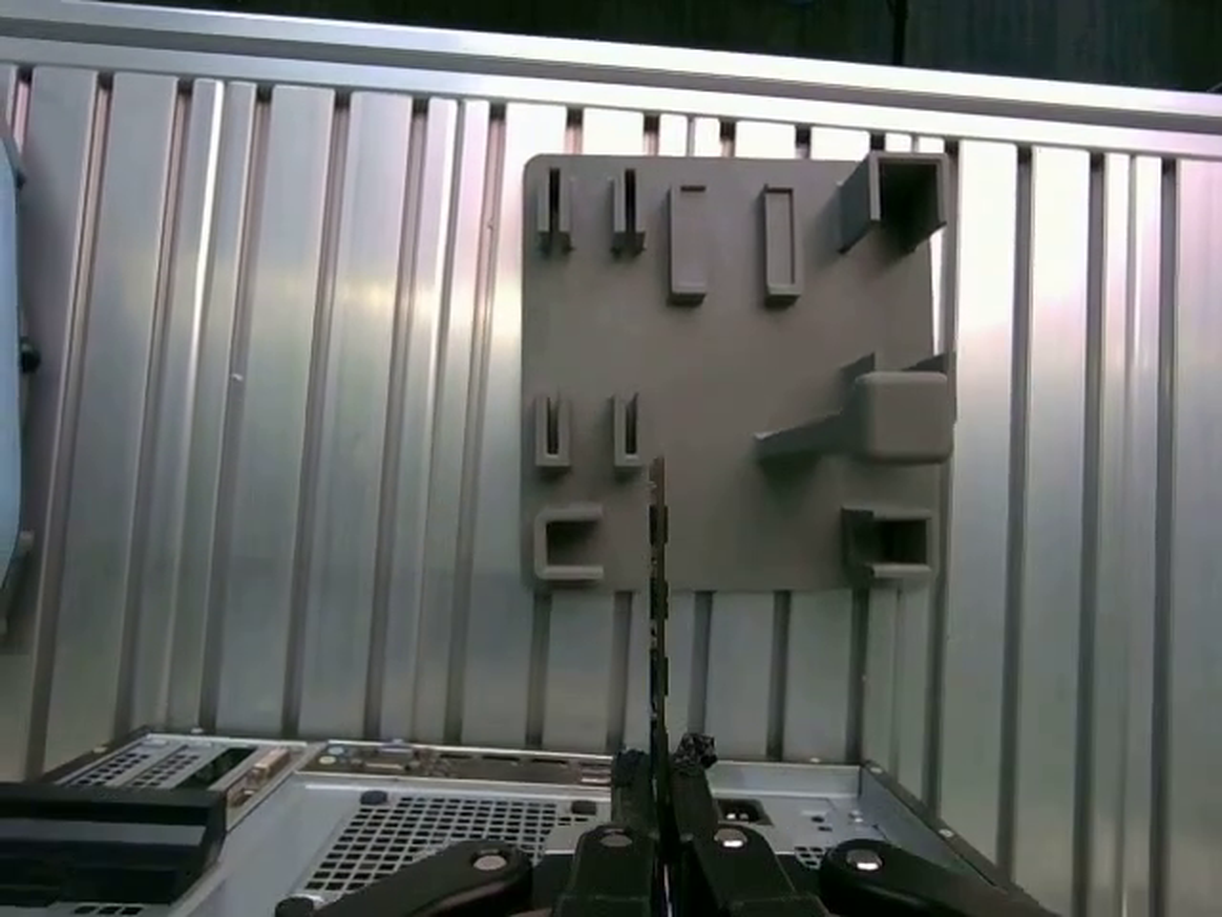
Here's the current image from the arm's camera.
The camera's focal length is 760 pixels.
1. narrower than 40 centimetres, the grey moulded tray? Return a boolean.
True
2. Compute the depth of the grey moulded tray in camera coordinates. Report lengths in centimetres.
37.6 centimetres.
